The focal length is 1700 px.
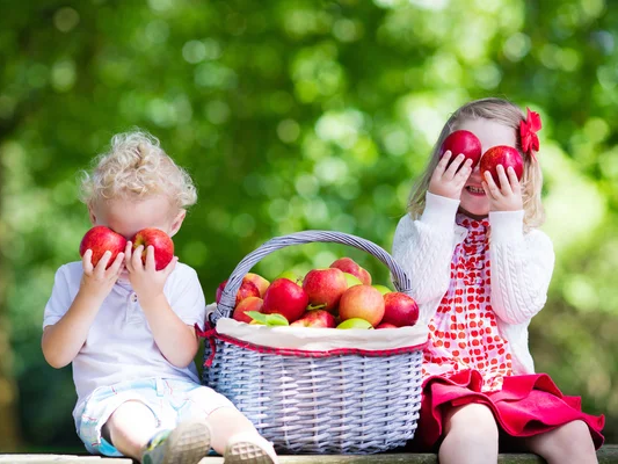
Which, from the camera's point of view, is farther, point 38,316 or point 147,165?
point 38,316

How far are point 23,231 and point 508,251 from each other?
25691mm

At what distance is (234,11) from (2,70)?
2.16 metres

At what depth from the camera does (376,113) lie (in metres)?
14.3

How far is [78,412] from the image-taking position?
550cm

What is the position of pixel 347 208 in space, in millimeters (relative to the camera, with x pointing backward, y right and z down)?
(-14350, 323, -201)

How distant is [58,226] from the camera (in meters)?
32.8

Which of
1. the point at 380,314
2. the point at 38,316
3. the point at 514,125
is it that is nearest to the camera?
the point at 380,314

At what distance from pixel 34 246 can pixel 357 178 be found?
798 centimetres

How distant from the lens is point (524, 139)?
6461mm

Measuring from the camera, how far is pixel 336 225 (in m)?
14.2

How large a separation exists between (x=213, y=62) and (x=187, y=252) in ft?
6.16

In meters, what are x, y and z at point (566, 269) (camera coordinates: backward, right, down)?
(-25.31, 3.84, 0.56)

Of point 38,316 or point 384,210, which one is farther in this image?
point 38,316

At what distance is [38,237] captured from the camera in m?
26.6

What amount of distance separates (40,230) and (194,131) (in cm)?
1264

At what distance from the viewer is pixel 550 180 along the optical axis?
1330 cm

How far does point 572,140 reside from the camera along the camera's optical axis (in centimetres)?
1380

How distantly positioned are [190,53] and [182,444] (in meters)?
12.1

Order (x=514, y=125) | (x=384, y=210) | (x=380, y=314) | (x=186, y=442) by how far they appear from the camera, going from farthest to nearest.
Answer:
1. (x=384, y=210)
2. (x=514, y=125)
3. (x=380, y=314)
4. (x=186, y=442)

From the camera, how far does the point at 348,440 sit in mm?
5308

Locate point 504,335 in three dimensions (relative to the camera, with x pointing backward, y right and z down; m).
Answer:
(-6.31, 0.73, 0.39)
